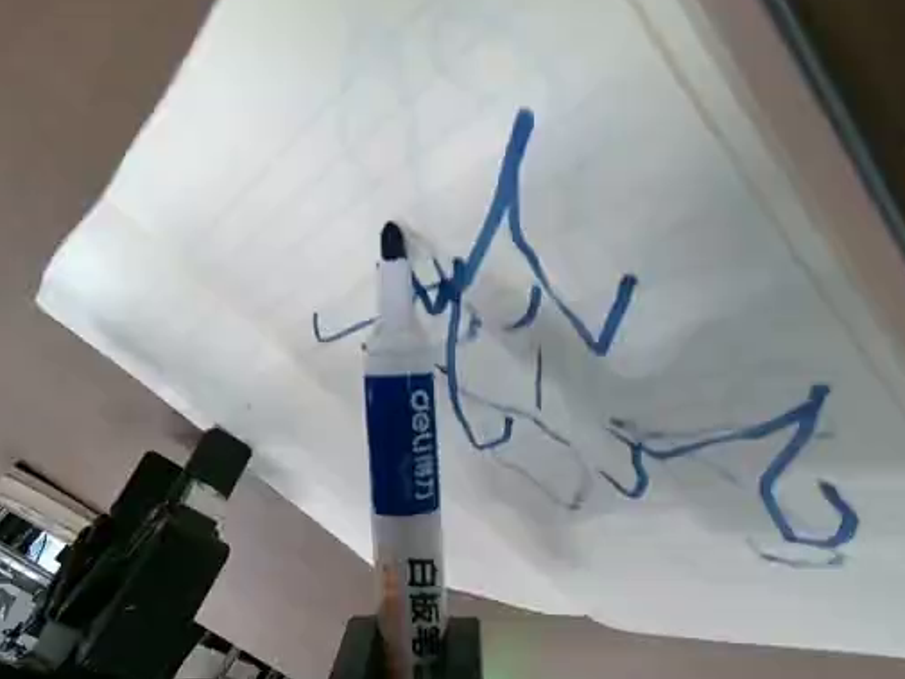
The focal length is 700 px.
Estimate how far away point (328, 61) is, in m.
0.11
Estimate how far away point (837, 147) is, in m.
0.09
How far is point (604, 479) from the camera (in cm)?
17.6
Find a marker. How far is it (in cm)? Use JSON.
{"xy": [396, 353], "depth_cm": 12.8}
